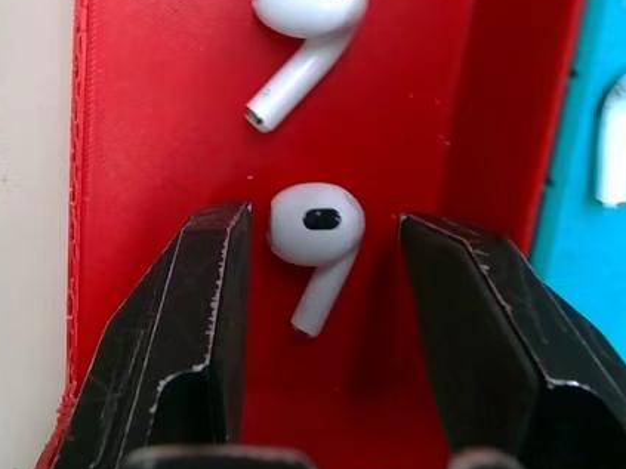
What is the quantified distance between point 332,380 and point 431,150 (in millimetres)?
48

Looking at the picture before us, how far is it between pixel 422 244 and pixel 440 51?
0.035 meters

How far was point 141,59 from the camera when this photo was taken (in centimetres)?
9.4

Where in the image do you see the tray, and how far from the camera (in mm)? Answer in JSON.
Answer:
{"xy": [443, 59], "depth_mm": 105}

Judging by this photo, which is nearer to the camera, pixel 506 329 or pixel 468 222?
pixel 506 329

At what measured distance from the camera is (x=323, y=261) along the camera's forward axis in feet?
0.330

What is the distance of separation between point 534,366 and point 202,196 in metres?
0.061

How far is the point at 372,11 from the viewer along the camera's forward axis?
0.327ft

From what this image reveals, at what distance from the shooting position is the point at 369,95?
0.103 metres

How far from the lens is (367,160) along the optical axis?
0.107m

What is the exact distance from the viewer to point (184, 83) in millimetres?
96

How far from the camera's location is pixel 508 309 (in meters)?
0.071

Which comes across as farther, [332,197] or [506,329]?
[332,197]

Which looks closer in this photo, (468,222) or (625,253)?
(468,222)

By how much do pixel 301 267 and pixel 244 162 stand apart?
22mm

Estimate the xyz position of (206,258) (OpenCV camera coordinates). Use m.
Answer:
(-0.015, 0.003, 0.083)

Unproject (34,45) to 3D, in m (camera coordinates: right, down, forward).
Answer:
(-0.046, -0.031, 0.093)

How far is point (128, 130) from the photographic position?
9.7 centimetres
